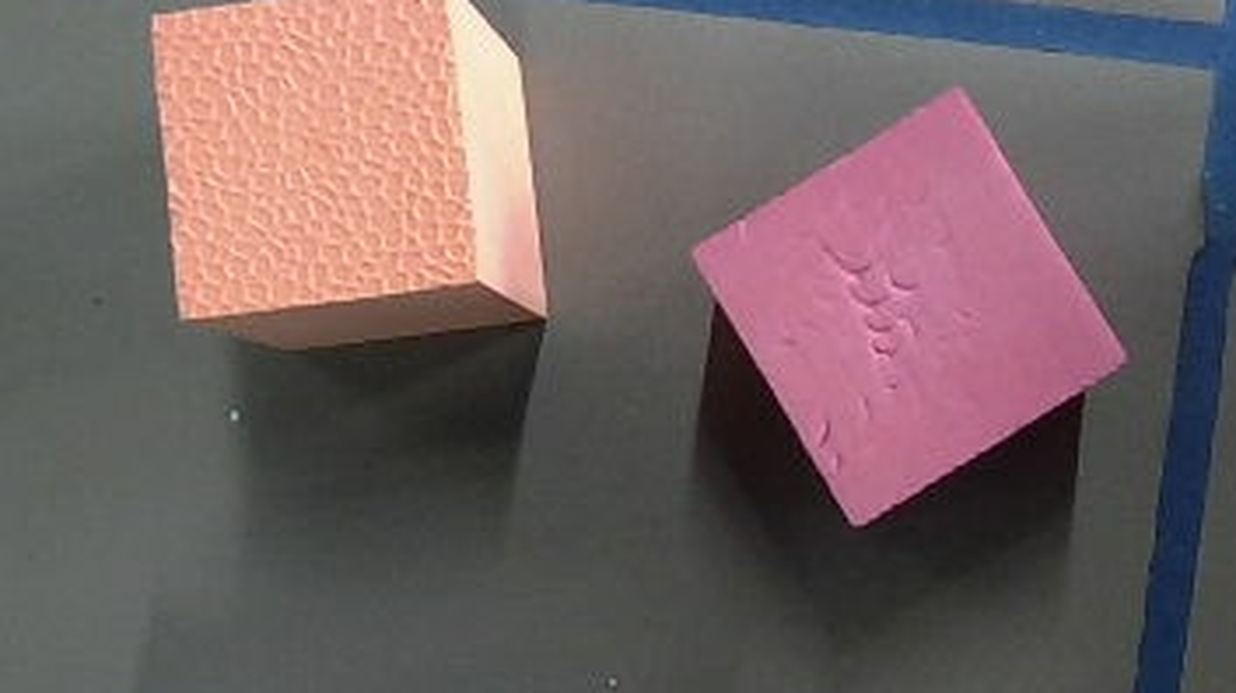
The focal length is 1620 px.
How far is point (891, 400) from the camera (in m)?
0.301
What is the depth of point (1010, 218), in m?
0.300
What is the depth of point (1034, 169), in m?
0.357
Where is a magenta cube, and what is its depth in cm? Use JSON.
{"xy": [912, 309], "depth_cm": 30.2}
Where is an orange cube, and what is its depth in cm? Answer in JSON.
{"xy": [344, 131], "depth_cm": 31.0}
